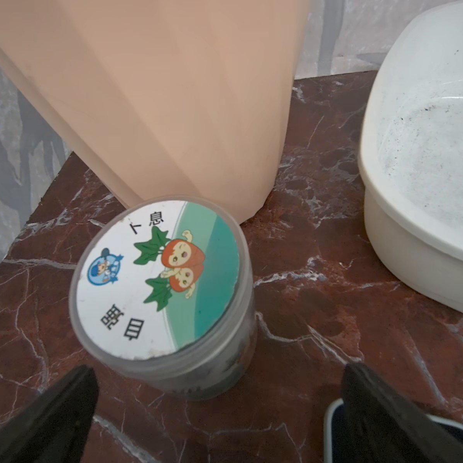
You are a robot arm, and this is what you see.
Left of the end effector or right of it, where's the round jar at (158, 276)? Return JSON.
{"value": "left"}
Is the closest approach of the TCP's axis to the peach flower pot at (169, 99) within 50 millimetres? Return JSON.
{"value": false}
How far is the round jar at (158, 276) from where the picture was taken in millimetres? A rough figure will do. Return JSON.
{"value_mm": 115}
